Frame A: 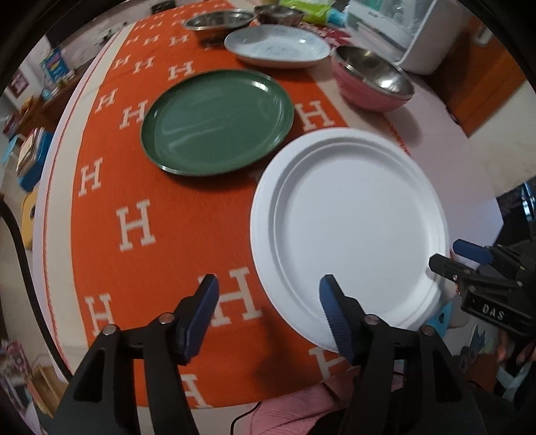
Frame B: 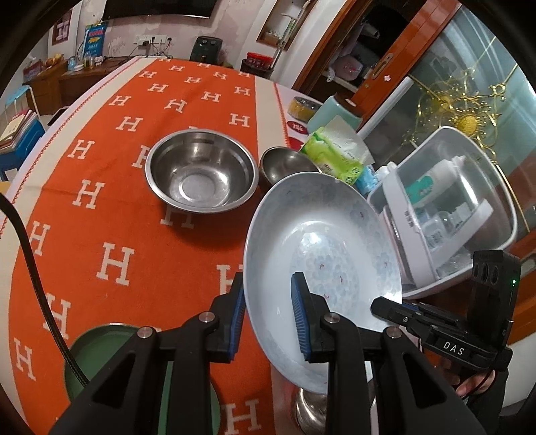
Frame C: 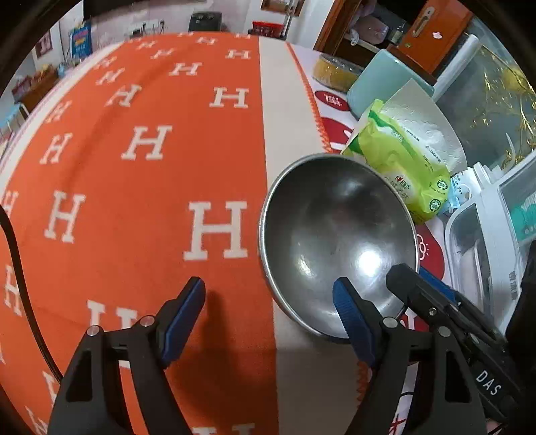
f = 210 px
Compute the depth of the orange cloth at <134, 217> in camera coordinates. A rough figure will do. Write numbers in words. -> thirteen centimetres
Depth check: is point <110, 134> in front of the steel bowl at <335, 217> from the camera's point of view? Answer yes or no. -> no
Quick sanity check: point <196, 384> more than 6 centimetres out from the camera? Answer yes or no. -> yes
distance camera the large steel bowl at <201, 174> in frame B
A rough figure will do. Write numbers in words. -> thirty centimetres
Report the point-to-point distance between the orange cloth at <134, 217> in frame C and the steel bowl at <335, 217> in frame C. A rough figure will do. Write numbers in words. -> fifteen centimetres
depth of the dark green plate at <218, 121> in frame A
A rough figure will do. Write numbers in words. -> twenty-one centimetres
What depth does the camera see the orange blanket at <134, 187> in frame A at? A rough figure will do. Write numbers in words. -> nineteen centimetres
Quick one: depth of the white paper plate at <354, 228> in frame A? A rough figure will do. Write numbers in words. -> nineteen centimetres
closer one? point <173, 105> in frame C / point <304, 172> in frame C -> point <304, 172> in frame C
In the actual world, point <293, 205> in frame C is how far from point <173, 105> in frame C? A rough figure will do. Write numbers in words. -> nineteen centimetres
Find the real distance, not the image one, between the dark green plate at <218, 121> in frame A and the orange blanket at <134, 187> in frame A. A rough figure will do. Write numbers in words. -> twelve centimetres
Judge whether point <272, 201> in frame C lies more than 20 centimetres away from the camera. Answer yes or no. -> no
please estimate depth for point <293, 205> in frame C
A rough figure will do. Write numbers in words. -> twelve centimetres
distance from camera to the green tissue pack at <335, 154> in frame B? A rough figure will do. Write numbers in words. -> thirty-eight centimetres
